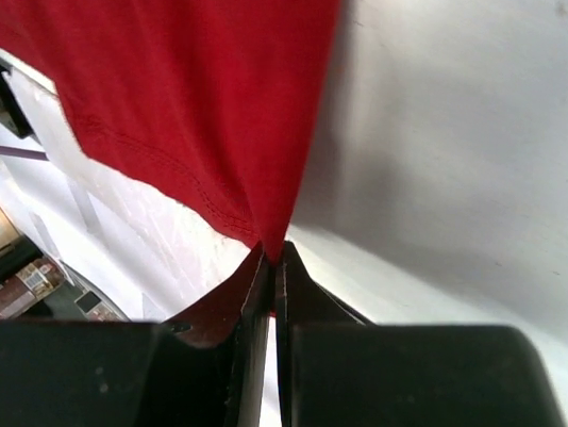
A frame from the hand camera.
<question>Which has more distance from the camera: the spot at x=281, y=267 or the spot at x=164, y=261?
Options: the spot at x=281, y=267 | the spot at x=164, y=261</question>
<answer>the spot at x=164, y=261</answer>
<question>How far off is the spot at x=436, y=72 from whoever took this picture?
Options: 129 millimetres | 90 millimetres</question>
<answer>90 millimetres</answer>
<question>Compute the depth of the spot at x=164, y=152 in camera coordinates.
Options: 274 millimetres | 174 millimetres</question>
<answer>174 millimetres</answer>
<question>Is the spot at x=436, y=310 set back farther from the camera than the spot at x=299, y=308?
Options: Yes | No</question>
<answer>Yes</answer>
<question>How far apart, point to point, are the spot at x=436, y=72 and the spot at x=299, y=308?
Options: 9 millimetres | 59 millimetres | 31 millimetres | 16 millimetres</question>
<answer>59 millimetres</answer>
